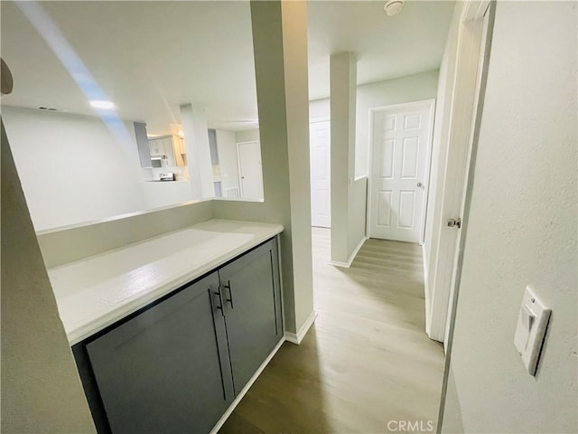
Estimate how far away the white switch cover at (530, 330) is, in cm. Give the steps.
Endpoints: (527, 285), (534, 376)
Physical size ≈ 15.0 cm
Size in pixels = √((534 − 527)² + (376 − 285)²) = 91 px
Focal length ≈ 240 px
Distance from the camera = focal length × physical size ÷ size in pixels = 240 × 15.0 ÷ 91 = 39.6 cm
